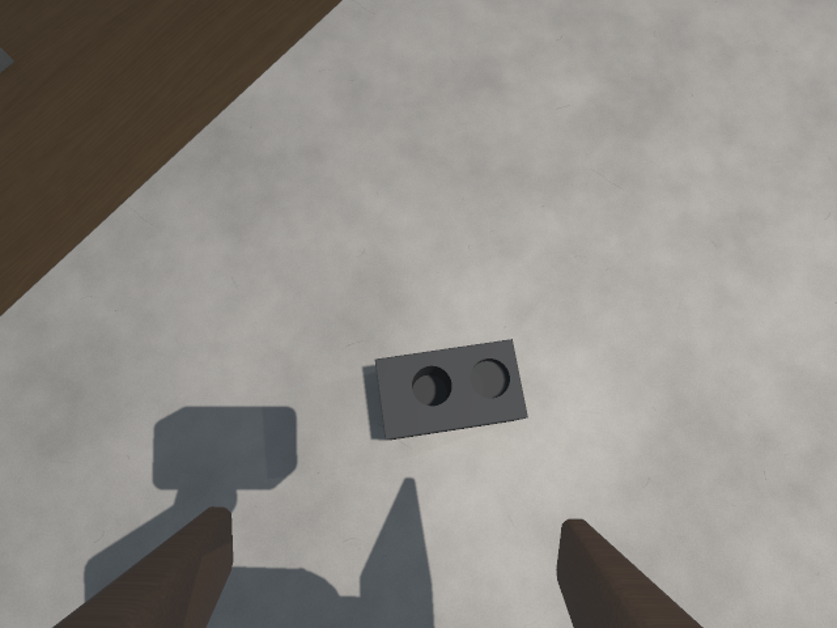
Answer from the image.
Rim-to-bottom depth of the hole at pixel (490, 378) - 0.9 centimeters
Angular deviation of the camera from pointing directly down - 14°
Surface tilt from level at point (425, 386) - 1°
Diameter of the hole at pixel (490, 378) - 2.0 centimeters
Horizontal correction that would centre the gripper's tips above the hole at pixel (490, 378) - 6.8 centimeters
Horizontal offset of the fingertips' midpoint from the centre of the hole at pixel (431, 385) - 5.1 centimeters
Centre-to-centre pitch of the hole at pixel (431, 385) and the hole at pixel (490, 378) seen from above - 3.0 centimeters
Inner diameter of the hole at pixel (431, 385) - 2.0 centimeters
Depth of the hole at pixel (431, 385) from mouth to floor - 3.5 centimeters
